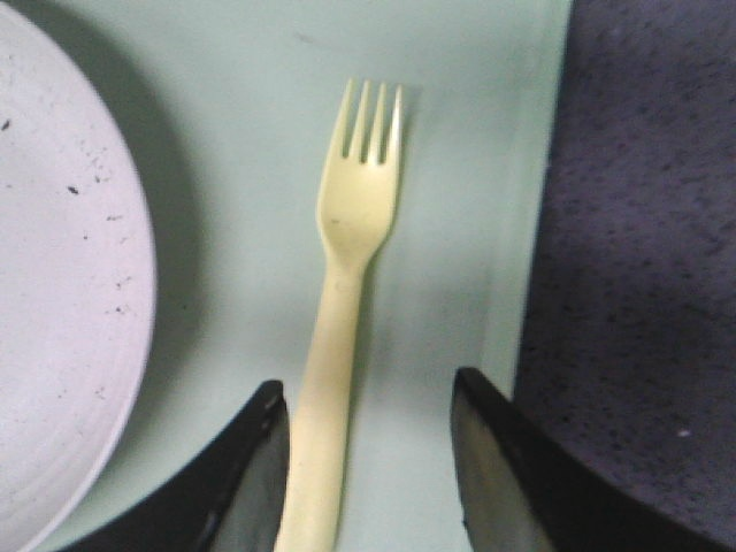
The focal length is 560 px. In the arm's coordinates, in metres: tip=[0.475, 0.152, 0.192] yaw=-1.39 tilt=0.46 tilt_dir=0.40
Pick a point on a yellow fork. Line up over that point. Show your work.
Yellow fork: at (357, 201)
Where the gripper would land: (400, 378)
Gap right in the picture ≈ -0.012 m
Gap up in the picture ≈ 0.057 m
Picture right, in the arm's axes = (cos(yaw), sin(yaw)) = (cos(-1.39), sin(-1.39)) = (0.180, -0.984)
Picture up, in the arm's axes = (-sin(yaw), cos(yaw)) = (0.984, 0.180)
Move = gap right × picture right + gap up × picture up = -0.012 × (0.180, -0.984) + 0.057 × (0.984, 0.180) = (0.054, 0.022) m
New position = tip + move = (0.475, 0.152) + (0.054, 0.022) = (0.529, 0.174) m
Distance to move = √(0.054² + 0.022²) = 0.058 m
Lined up before the move (within 0.02 m)? 0.058 ≥ 0.02, so no
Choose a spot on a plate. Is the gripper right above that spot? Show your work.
Plate: at (75, 229)
Where the gripper would land: (400, 378)
Gap right in the picture ≈ -0.105 m
Gap up in the picture ≈ 0.052 m
Picture right, in the arm's axes = (cos(yaw), sin(yaw)) = (cos(-1.39), sin(-1.39)) = (0.180, -0.984)
Picture up, in the arm's axes = (-sin(yaw), cos(yaw)) = (0.984, 0.180)
Move = gap right × picture right + gap up × picture up = -0.105 × (0.180, -0.984) + 0.052 × (0.984, 0.180) = (0.032, 0.113) m
New position = tip + move = (0.475, 0.152) + (0.032, 0.113) = (0.507, 0.265) m
Distance to move = √(0.032² + 0.113²) = 0.117 m
Lined up (within 0.02 m)? 0.117 ≥ 0.02, so no
